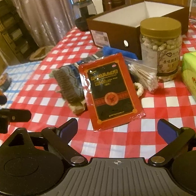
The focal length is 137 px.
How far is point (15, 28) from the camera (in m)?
1.598
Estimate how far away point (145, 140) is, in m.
0.229
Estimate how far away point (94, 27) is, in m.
0.435
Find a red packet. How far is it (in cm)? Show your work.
Position in the image: (111, 91)
Endpoints: (87, 99), (133, 84)
Span in pixels = sqrt((133 - 87)^2 + (99 - 84)^2) = 48 px
Actual span ≈ 10.5 cm
Distance = focal length * actual span / span in pixels = 137 * 10.5 / 48 = 30.0 cm
